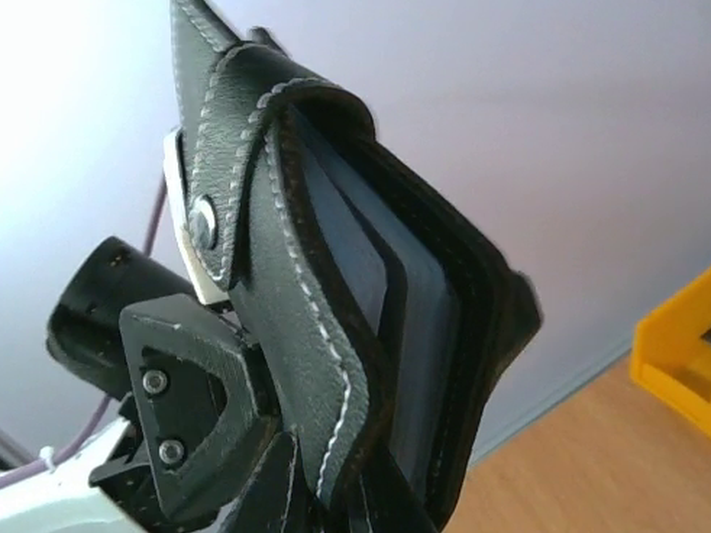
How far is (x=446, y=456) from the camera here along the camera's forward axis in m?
0.09

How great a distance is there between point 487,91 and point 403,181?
0.61m

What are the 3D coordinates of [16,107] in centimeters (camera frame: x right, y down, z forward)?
(-35.5, -16.6, 57.1)

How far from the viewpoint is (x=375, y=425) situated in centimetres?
6.8

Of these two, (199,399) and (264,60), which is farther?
(199,399)

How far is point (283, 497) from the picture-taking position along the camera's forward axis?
0.07 metres

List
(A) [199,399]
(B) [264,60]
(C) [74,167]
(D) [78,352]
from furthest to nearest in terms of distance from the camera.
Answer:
(C) [74,167] → (D) [78,352] → (A) [199,399] → (B) [264,60]

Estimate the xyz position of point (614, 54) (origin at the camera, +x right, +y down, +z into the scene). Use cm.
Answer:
(29.2, -24.0, 65.3)

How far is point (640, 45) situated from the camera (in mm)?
654

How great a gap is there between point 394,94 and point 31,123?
39.1cm

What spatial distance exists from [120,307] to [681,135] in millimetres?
687

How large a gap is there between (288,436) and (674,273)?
79.3 centimetres

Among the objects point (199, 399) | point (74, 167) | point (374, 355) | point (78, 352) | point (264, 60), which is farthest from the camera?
point (74, 167)

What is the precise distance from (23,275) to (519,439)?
62.0cm

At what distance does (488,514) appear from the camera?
2.145 ft

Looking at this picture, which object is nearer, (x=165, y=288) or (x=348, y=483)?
(x=348, y=483)

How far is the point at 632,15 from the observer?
641 millimetres

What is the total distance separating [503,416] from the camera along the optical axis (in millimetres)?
787

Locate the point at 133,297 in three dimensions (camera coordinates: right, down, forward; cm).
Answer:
(-10.4, 1.5, 26.1)

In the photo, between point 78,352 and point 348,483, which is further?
point 78,352

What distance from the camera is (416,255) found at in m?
0.08

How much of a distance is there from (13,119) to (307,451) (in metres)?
0.64

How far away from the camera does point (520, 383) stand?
0.78 m
